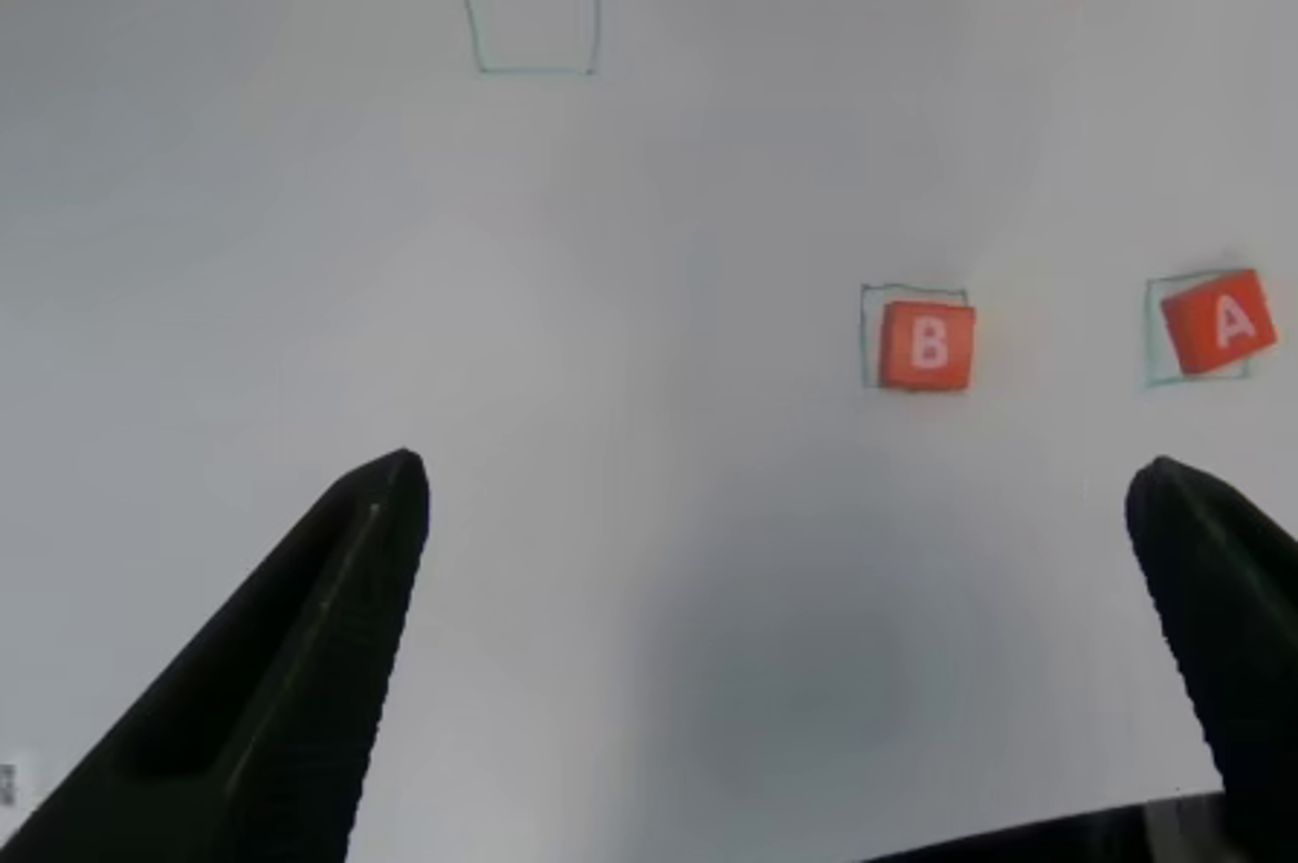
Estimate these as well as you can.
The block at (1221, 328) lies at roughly 13.3 inches from the camera.
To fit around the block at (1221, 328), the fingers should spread 1.3 inches.
